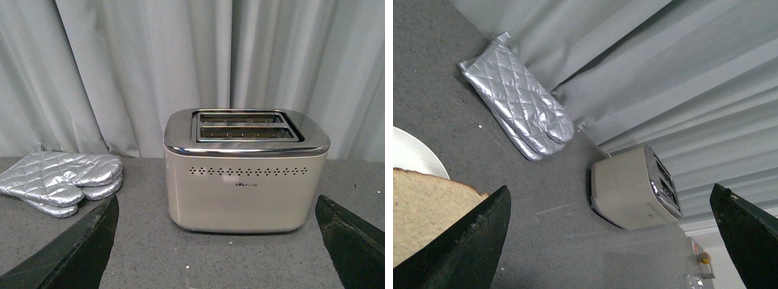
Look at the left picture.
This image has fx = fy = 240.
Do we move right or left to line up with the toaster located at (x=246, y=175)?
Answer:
right
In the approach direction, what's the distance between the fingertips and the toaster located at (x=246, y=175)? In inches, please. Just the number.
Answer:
7.9
